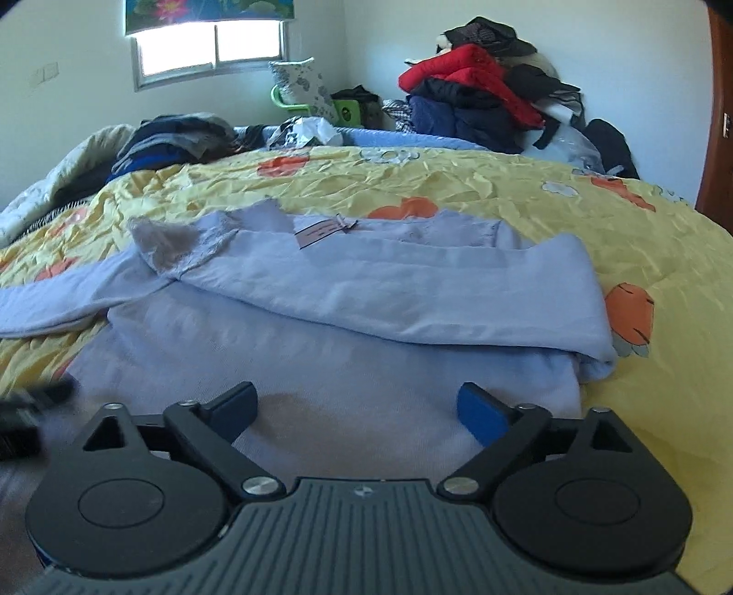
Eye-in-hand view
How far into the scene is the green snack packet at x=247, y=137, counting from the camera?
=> not in view
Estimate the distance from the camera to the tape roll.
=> not found
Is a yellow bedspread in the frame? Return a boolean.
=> true
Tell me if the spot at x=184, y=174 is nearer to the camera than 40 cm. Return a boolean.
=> false
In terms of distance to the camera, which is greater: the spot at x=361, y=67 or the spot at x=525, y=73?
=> the spot at x=361, y=67
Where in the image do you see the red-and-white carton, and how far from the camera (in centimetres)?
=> not in this picture
